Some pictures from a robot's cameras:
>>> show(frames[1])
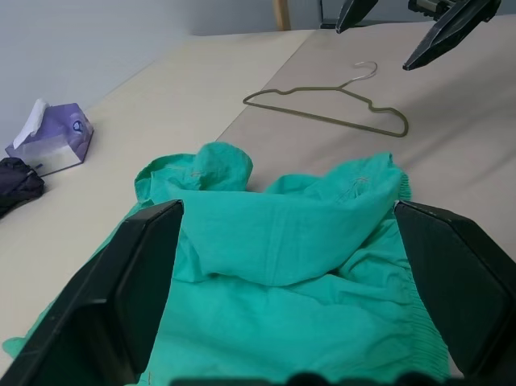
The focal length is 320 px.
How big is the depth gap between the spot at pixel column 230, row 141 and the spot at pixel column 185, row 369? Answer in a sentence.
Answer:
Compared with the spot at pixel column 185, row 369, the spot at pixel column 230, row 141 is farther from the lens by 9.4 inches.
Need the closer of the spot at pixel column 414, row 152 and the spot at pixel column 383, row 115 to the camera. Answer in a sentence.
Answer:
Of the spot at pixel column 383, row 115 and the spot at pixel column 414, row 152, the one nearer the lens is the spot at pixel column 414, row 152.
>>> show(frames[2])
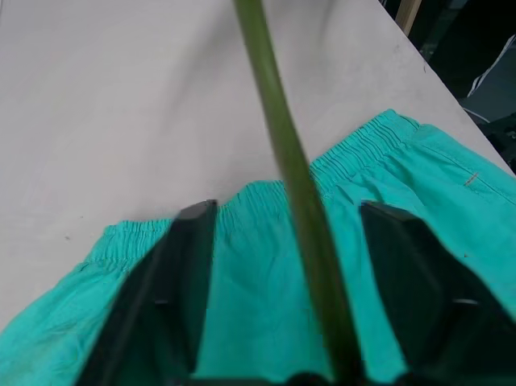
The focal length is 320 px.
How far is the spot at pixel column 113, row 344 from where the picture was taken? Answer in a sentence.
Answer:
The camera's distance to the spot at pixel column 113, row 344 comes out to 2.4 inches.
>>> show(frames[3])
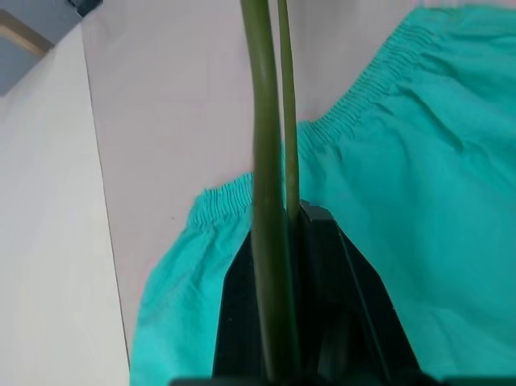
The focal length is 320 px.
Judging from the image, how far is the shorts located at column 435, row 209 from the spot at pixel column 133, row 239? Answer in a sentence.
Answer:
The real-world distance between the shorts located at column 435, row 209 and the spot at pixel column 133, row 239 is approximately 9.4 inches.
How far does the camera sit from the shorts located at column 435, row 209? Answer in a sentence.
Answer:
From the lens, the shorts located at column 435, row 209 are about 6.1 inches away.
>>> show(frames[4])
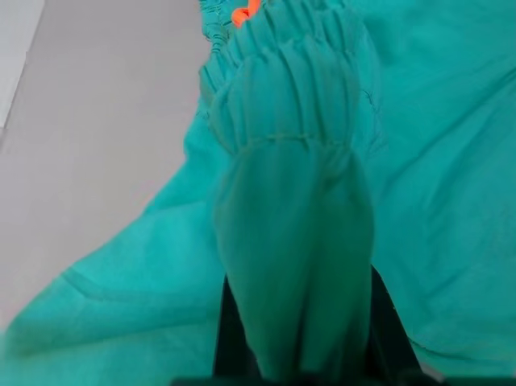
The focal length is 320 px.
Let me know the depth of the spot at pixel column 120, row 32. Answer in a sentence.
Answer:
The camera sees the spot at pixel column 120, row 32 at a depth of 10.8 inches.
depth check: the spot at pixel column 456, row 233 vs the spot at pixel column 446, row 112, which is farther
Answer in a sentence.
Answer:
Between the spot at pixel column 456, row 233 and the spot at pixel column 446, row 112, the greater distance from the camera belongs to the spot at pixel column 446, row 112.
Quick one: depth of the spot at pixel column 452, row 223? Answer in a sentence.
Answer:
The depth at the spot at pixel column 452, row 223 is 5.4 inches.
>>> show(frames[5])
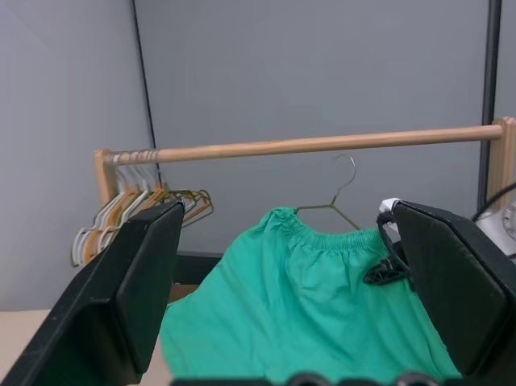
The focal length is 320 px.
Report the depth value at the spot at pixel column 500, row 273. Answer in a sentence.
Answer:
The estimated depth of the spot at pixel column 500, row 273 from the camera is 2.4 inches.
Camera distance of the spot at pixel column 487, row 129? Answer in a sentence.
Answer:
In camera coordinates, the spot at pixel column 487, row 129 has a depth of 22.4 inches.
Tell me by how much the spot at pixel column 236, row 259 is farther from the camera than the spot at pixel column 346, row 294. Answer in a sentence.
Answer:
Taking the spot at pixel column 346, row 294 as the reference, the spot at pixel column 236, row 259 is farther away by 4.2 inches.
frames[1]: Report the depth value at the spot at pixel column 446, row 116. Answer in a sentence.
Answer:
From where the picture was taken, the spot at pixel column 446, row 116 is about 15.0 inches away.
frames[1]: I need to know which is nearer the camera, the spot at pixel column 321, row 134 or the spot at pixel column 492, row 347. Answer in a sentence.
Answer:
Of the spot at pixel column 492, row 347 and the spot at pixel column 321, row 134, the one nearer the lens is the spot at pixel column 492, row 347.
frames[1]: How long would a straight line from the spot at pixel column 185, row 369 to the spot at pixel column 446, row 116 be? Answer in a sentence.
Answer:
As the crow flies, the spot at pixel column 185, row 369 to the spot at pixel column 446, row 116 is 15.5 inches.
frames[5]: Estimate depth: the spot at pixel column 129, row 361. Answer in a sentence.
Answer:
Relative to the camera, the spot at pixel column 129, row 361 sits at a depth of 2.8 inches.
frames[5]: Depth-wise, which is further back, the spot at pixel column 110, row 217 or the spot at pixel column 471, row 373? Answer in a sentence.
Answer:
For the spot at pixel column 110, row 217 versus the spot at pixel column 471, row 373, the deeper object is the spot at pixel column 110, row 217.
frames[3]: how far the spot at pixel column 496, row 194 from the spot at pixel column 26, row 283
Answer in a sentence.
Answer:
The real-world distance between the spot at pixel column 496, row 194 and the spot at pixel column 26, row 283 is approximately 16.8 inches.
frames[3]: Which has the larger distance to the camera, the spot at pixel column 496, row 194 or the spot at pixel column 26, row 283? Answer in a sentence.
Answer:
Looking at the spot at pixel column 496, row 194 and the spot at pixel column 26, row 283, the one further back is the spot at pixel column 26, row 283.
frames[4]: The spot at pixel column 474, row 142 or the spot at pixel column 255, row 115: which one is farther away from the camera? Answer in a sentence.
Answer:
Comparing the spot at pixel column 474, row 142 with the spot at pixel column 255, row 115, the object at greater depth is the spot at pixel column 474, row 142.
